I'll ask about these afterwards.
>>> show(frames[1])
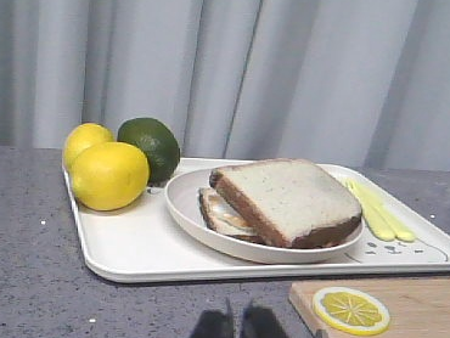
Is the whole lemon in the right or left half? left
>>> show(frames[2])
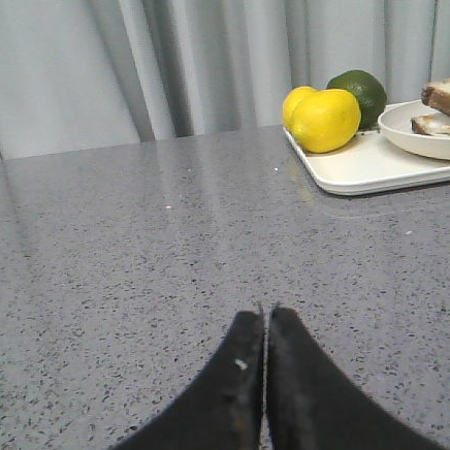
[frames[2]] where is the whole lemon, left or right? right
